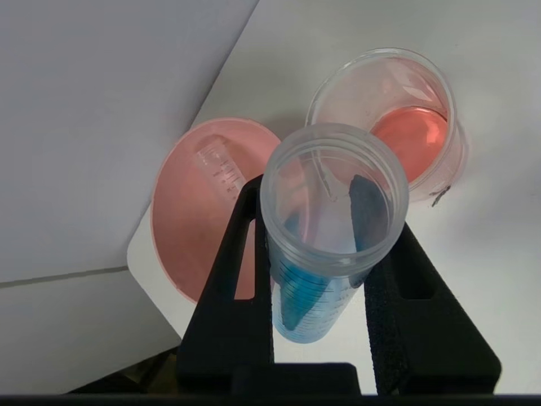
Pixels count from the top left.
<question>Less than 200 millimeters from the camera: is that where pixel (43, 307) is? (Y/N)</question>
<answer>N</answer>
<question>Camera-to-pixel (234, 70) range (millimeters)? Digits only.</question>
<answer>370</answer>
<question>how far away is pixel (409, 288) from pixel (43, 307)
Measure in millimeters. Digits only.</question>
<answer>458</answer>
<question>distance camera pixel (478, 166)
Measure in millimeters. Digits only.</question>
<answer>258</answer>
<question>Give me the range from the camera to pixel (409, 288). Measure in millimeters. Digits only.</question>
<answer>85</answer>
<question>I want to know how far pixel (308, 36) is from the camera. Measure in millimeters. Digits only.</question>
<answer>330</answer>
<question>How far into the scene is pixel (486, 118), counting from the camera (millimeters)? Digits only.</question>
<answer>256</answer>
